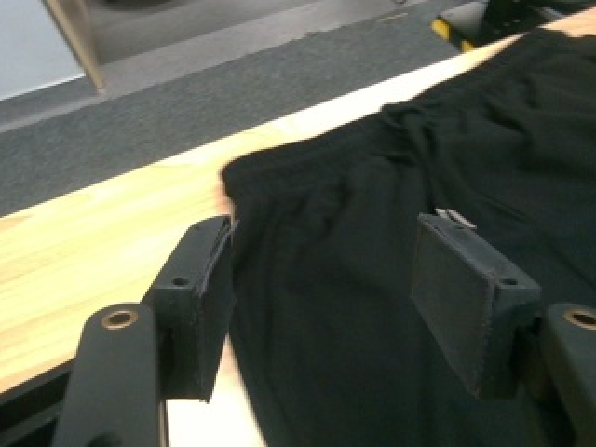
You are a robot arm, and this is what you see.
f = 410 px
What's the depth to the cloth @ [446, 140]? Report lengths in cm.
32.3 cm.

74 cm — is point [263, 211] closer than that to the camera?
Yes.

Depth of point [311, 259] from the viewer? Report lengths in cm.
28.1 cm.

